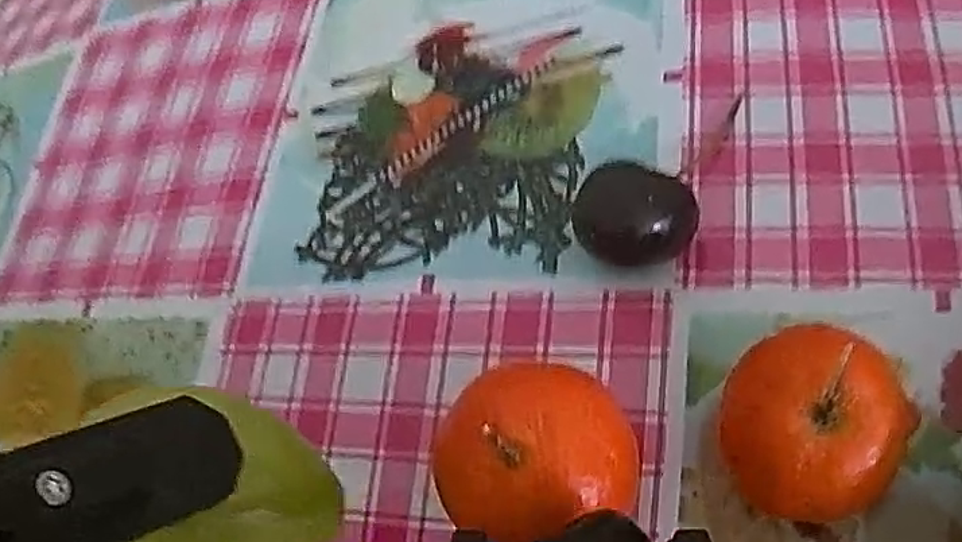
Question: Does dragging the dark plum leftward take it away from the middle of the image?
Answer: no

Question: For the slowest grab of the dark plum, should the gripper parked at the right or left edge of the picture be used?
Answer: left

